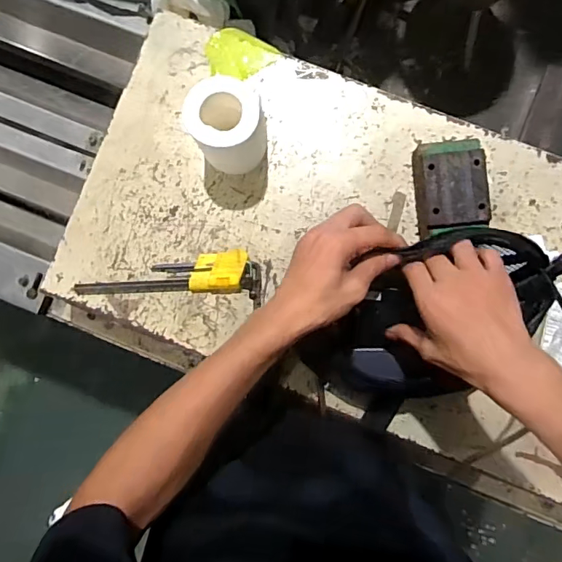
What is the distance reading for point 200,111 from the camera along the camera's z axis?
506 mm

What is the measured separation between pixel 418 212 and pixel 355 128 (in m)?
0.127

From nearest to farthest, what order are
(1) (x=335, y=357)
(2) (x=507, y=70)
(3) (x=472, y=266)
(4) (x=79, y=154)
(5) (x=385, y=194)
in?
(3) (x=472, y=266) < (1) (x=335, y=357) < (5) (x=385, y=194) < (4) (x=79, y=154) < (2) (x=507, y=70)

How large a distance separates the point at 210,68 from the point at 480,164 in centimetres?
34.4

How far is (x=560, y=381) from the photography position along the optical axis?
0.364 metres

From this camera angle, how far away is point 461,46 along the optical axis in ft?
4.491

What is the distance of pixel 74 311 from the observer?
68.7 centimetres

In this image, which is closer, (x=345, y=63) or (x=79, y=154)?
(x=79, y=154)

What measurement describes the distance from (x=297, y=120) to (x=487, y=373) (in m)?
0.373

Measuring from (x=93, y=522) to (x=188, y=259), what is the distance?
1.058ft

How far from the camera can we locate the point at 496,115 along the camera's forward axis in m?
1.451

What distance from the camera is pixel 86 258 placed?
1.978ft

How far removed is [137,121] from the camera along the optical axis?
0.613 m

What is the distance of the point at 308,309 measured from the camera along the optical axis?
0.396 m

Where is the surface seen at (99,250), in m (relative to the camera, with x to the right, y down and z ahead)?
(-0.224, -0.038, 0.602)

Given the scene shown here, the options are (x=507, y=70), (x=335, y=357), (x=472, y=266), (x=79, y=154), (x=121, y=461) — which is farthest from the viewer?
(x=507, y=70)

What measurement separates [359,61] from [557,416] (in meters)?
1.353

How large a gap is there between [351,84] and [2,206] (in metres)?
0.596

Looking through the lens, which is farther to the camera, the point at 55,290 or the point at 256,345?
the point at 55,290

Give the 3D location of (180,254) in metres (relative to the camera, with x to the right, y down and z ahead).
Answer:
(-0.124, -0.033, 0.599)

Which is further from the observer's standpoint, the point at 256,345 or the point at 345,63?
the point at 345,63

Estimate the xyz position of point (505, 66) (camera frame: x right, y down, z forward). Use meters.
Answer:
(0.645, -0.615, 1.400)

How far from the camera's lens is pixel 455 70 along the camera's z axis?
1.406 meters
